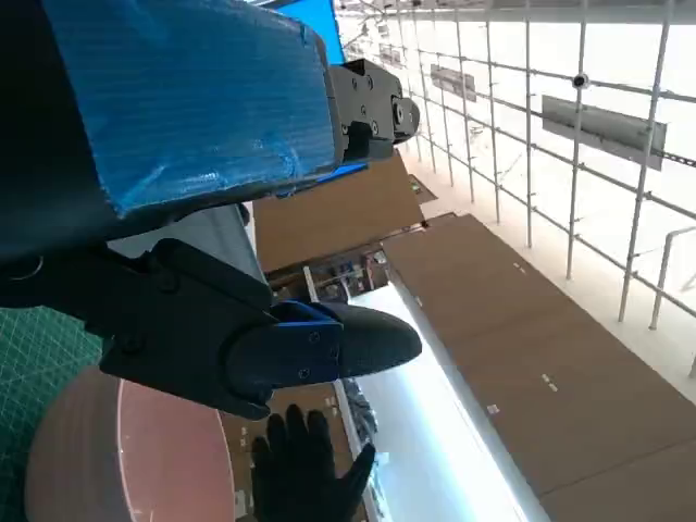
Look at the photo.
closer to camera: the spot at pixel (485, 238) or the spot at pixel (467, 61)?
Answer: The closer one is the spot at pixel (485, 238).
Estimate the camera's range to the spot at pixel (444, 397).
Answer: Roughly 2.81 m.
ok so the spot at pixel (465, 459) and the spot at pixel (451, 382), which one is further away from the camera in this shot
Answer: The spot at pixel (451, 382), it's more distant.
how much deeper in the frame is the spot at pixel (630, 21) than the spot at pixel (660, 437)
Answer: Around 0.39 m deeper.
